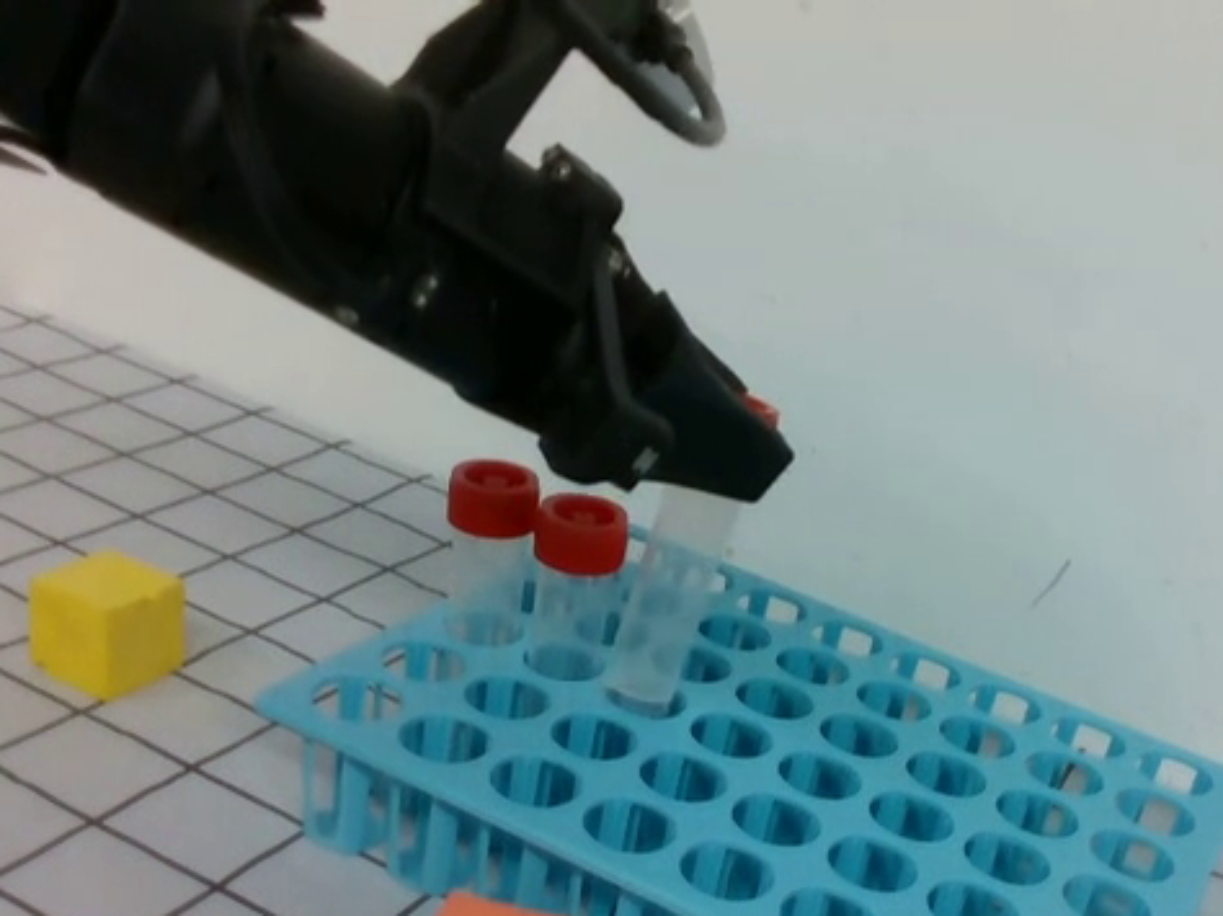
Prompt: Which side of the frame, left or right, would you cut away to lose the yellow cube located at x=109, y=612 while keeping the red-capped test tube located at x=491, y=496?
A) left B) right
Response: A

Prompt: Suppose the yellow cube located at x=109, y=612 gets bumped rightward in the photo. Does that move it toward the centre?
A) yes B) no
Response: A

